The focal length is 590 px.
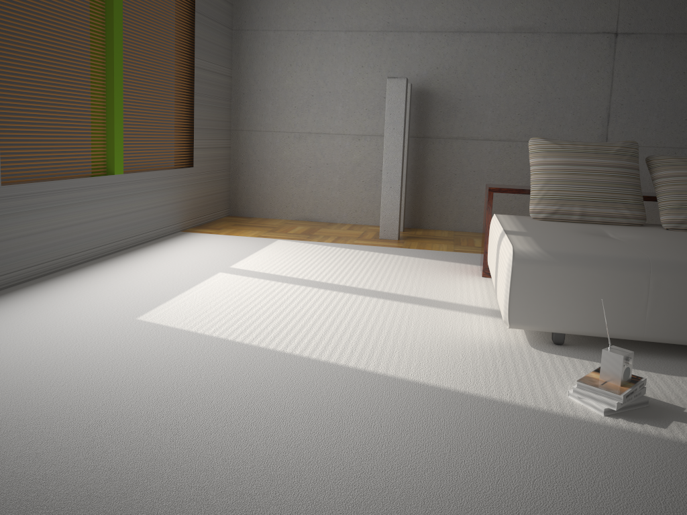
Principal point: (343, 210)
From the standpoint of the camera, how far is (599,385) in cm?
242

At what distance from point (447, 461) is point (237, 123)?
6011 mm

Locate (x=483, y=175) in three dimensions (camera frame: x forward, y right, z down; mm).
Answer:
(6946, 1638, -407)

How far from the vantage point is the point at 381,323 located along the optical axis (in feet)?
11.2

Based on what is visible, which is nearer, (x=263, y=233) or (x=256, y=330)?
(x=256, y=330)

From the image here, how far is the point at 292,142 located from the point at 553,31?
3261mm

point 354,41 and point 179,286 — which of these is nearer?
point 179,286

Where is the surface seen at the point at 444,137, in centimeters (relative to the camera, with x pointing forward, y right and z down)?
(698, 119, -85)

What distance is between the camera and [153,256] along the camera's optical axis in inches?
195

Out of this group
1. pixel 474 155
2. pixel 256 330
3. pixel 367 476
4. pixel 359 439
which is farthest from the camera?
pixel 474 155

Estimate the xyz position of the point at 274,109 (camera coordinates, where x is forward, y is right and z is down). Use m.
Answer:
(7.32, -0.86, -1.24)

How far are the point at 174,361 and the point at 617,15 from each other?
6030 millimetres

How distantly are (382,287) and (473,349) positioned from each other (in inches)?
49.8

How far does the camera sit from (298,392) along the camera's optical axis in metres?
2.45

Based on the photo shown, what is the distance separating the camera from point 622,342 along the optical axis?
325 centimetres

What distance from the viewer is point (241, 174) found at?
7.49 metres

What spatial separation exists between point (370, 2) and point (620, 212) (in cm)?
408

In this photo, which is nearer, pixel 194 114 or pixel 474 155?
pixel 194 114

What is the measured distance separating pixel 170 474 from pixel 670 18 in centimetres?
676

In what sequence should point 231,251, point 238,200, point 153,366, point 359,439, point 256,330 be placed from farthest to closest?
point 238,200 > point 231,251 > point 256,330 > point 153,366 > point 359,439

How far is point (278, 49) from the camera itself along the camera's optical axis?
7.22m

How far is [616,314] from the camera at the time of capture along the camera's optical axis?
9.88ft

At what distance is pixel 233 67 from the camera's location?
24.1 ft
